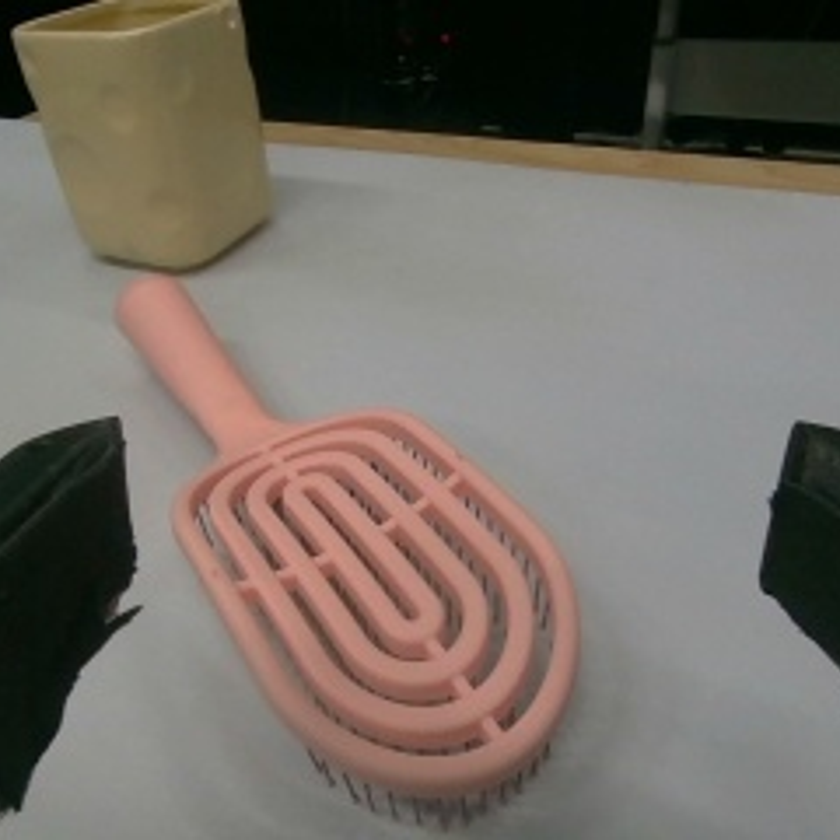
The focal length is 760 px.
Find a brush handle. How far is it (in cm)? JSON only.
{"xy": [155, 313], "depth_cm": 27.9}
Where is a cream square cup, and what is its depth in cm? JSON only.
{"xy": [138, 71], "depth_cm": 31.2}
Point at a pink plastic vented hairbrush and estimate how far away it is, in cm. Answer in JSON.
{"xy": [383, 572], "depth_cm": 17.2}
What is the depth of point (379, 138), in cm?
56.1
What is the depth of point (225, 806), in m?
0.17
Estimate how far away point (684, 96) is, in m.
1.59
